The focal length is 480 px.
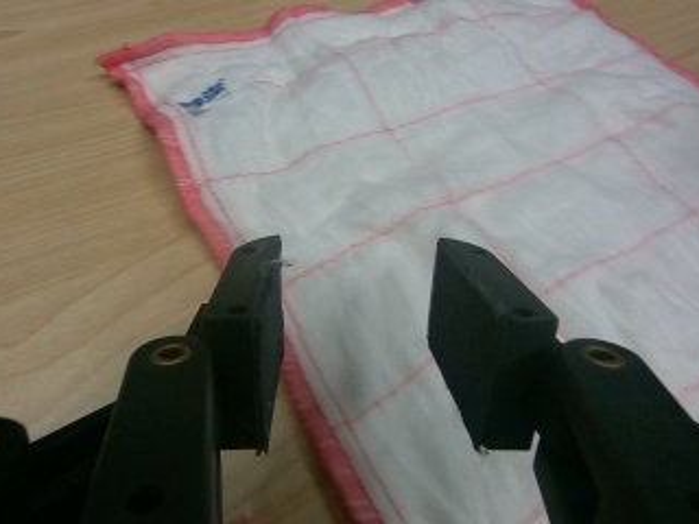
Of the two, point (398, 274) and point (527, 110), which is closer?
point (398, 274)

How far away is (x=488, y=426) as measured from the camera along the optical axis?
0.079 m

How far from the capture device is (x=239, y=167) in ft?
0.590

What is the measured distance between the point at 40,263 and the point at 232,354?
0.352ft

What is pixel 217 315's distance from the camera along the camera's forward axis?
75 mm

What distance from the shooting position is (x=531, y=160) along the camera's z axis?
0.205m

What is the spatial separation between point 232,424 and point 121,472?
27 mm

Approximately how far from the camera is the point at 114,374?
12.9 cm

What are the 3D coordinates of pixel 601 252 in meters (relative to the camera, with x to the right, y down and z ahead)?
(0.093, -0.004, 0.182)

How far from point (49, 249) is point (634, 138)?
24.6cm

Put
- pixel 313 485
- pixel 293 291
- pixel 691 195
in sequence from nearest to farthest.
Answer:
pixel 313 485, pixel 293 291, pixel 691 195

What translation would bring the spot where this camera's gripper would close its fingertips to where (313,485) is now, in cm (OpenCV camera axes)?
(-1.1, 5.0, 0.7)

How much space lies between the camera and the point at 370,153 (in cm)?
19.4

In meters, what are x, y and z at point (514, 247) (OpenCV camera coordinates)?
(0.059, -0.005, 0.177)

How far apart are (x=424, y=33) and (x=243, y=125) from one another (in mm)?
121

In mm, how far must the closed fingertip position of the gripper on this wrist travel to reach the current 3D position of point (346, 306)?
39

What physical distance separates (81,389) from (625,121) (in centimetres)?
25.0

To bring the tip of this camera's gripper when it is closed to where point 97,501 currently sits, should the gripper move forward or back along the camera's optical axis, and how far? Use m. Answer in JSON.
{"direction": "back", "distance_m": 0.067}

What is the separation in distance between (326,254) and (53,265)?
89mm

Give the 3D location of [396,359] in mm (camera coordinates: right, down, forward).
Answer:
(14, 29, 145)

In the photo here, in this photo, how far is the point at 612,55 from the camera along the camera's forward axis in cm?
26.6

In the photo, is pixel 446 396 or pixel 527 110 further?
pixel 527 110

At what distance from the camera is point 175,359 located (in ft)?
0.228

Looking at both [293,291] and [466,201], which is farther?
[466,201]

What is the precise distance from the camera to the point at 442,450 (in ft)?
0.431

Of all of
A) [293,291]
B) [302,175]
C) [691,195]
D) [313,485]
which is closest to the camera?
[313,485]

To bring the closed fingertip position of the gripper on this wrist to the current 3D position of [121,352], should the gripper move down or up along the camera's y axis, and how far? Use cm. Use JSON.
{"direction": "down", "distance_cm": 1.9}
